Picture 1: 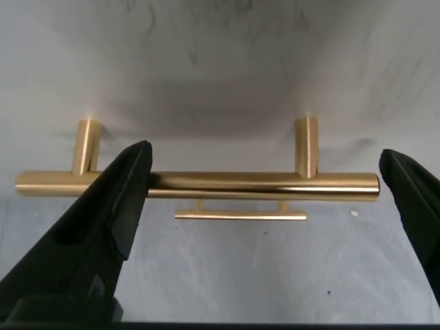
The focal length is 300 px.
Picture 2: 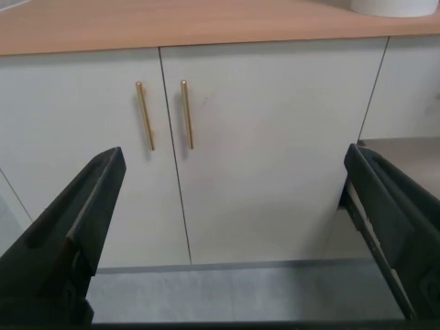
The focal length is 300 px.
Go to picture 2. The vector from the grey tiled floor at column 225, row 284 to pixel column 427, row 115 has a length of 75.1 cm.
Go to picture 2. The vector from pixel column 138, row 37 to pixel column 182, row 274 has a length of 79.3 cm.
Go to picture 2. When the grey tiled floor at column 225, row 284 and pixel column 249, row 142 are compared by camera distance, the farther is the grey tiled floor at column 225, row 284.
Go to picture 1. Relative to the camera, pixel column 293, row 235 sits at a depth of 53.8 cm.
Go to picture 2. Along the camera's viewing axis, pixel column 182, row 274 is 103.2 cm out.
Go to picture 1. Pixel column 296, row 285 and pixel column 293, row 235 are 8.6 cm apart.
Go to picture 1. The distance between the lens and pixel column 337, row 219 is 53.2 cm.
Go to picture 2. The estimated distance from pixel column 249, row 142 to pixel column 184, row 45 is 24.7 cm.
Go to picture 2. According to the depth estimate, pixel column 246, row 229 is 84.5 cm from the camera.
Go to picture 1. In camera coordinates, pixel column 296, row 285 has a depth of 51.7 cm.
